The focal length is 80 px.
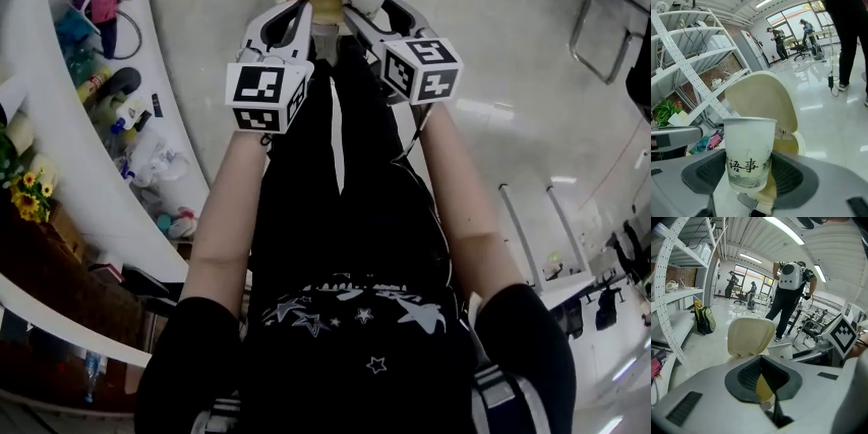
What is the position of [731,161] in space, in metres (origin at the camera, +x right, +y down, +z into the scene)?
(-0.031, 0.060, 0.073)

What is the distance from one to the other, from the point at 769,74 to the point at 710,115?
135.0 centimetres

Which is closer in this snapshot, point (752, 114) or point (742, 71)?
point (752, 114)

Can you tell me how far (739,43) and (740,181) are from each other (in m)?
2.453

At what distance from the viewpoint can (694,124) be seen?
0.928 m

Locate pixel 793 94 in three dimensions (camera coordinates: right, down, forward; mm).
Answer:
(500, -201, 1137)

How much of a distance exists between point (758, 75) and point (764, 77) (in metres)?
0.012

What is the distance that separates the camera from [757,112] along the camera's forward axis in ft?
0.798

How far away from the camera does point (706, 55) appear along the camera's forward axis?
64.1 centimetres

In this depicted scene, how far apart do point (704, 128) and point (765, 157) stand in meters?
1.321

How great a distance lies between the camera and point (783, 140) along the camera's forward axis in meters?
0.270

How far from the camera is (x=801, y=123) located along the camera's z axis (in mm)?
723

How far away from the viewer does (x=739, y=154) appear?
0.231 feet

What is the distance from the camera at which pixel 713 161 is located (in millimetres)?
57

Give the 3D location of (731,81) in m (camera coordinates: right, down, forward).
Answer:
(-0.345, -0.346, 0.923)

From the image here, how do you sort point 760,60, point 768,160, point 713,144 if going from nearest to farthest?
1. point 768,160
2. point 713,144
3. point 760,60

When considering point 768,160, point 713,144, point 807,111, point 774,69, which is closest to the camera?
point 768,160

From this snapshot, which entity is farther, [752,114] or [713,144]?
[713,144]

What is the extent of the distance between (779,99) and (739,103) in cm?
11.7

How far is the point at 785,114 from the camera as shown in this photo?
202 millimetres

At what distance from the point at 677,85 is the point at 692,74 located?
1.651ft

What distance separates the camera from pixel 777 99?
0.173 m

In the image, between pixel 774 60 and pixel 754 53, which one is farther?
pixel 774 60
